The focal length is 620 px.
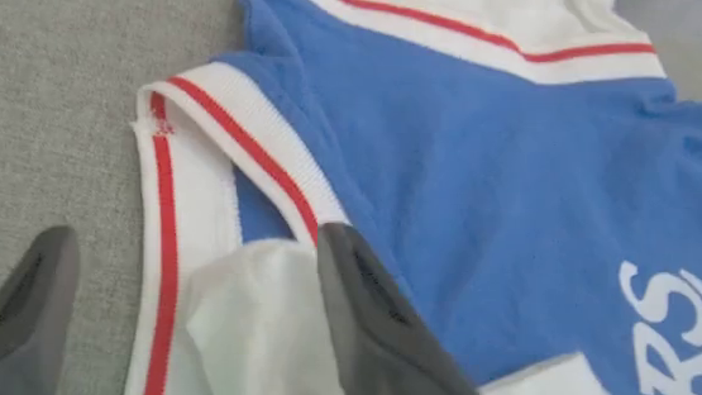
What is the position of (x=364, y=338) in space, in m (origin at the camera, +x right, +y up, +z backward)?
(0.002, -0.019, -0.085)

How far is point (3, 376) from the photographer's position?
0.223 ft

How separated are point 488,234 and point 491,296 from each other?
0.067 feet

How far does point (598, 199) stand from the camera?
0.233 metres

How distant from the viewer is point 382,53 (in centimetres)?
22.0

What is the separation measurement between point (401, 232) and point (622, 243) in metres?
0.084

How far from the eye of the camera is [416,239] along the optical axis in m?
0.184

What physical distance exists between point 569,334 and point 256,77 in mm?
114

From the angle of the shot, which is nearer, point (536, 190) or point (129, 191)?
point (129, 191)

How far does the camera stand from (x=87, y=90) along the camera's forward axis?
16.5cm

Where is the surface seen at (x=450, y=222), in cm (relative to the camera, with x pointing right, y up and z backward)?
(2.8, -0.7, -19.4)

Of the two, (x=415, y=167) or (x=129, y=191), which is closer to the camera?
(x=129, y=191)

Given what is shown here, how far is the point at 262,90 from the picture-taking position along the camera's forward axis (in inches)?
6.82

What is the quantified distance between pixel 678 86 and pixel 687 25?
3.342 feet

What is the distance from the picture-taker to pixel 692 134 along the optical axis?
0.264m

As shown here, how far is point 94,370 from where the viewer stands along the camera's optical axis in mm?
128

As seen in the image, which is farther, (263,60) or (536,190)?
(536,190)

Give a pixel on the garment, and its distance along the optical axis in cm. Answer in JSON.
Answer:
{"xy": [506, 148], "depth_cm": 22.3}
